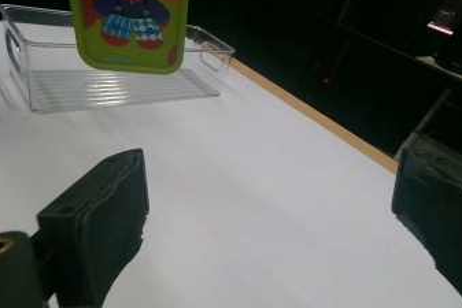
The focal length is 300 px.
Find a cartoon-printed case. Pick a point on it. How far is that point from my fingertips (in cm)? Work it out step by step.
Where the fingertips would meet: pixel (268, 160), depth ≈ 11.2 cm
Cartoon-printed case: pixel (129, 11), depth ≈ 19.9 cm
Forward = object depth - fingertip depth = 19.9 - 11.2 = 8.7 cm
Right of the fingertips ≈ -8.6 cm
Down from the fingertips ≈ -9.5 cm
Total distance = √(forward² + right² + down²) = √(8.7² + (-8.6)² + (-9.5)²) = 15.5 cm
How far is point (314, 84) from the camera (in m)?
2.005
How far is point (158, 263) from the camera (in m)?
0.206
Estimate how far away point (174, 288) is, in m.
0.195
